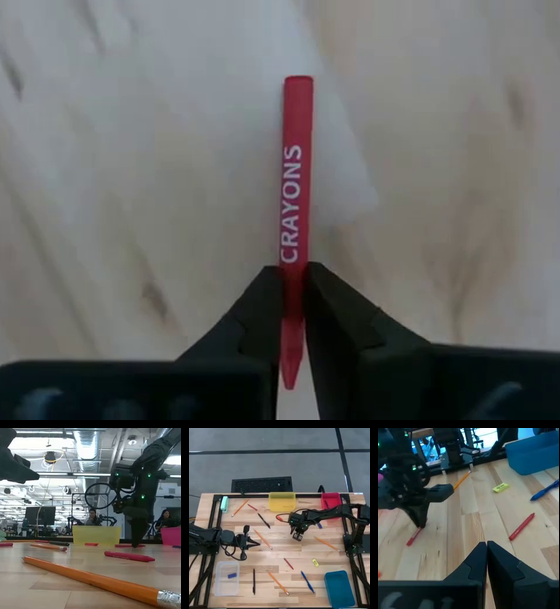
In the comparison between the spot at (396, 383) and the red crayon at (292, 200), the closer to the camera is the spot at (396, 383).
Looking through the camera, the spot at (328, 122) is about 11.1 cm away.
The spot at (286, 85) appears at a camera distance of 10.4 cm.
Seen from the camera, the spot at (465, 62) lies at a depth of 11.1 cm.
